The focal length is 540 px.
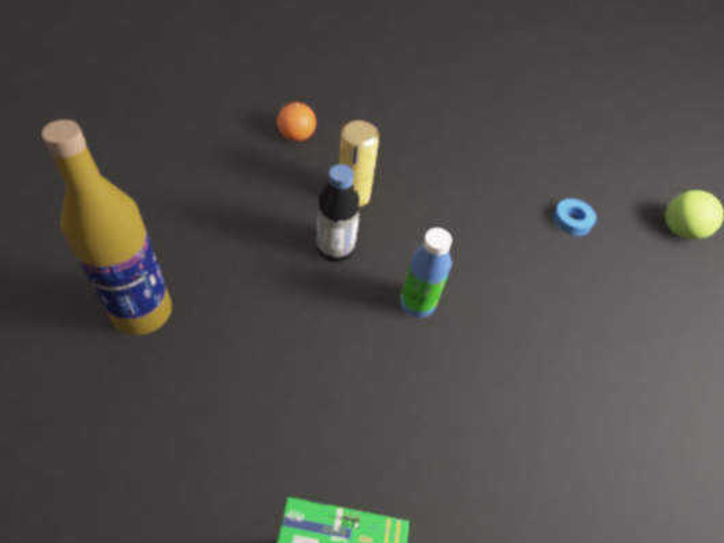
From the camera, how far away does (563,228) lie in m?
0.863

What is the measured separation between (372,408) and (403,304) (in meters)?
0.154

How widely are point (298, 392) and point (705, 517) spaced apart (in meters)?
0.495

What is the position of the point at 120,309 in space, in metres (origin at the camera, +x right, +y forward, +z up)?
(-0.288, 0.643, -0.046)

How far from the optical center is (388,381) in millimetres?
688

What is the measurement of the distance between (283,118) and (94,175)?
43.3cm

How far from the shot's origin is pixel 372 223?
84.0 centimetres

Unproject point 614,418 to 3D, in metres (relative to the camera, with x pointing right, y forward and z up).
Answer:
(0.321, 0.687, -0.187)

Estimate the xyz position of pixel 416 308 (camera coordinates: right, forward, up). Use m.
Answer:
(0.074, 0.729, -0.050)

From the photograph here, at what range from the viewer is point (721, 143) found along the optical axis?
1040mm

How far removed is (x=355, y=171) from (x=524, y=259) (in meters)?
0.291

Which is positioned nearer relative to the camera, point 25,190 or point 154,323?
point 154,323

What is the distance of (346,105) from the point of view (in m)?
1.003

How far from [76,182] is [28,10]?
0.846m

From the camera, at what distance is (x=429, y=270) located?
662 millimetres

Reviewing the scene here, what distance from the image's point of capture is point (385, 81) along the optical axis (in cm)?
105.7

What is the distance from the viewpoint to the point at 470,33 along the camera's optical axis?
1.189m

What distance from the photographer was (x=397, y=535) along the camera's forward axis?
42.3cm

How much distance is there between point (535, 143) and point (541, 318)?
38.0cm
